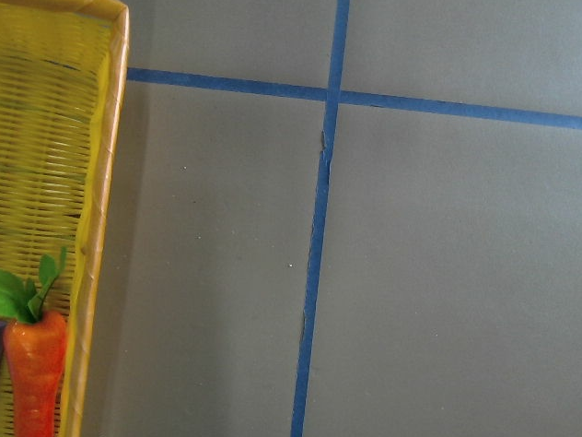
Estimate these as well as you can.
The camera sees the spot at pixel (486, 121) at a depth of 345 millimetres.
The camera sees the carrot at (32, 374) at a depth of 302 millimetres.
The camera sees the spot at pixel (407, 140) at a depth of 344 millimetres.
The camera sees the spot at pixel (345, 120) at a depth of 341 millimetres.
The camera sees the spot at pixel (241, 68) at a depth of 335 millimetres.
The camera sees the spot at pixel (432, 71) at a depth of 341 millimetres.
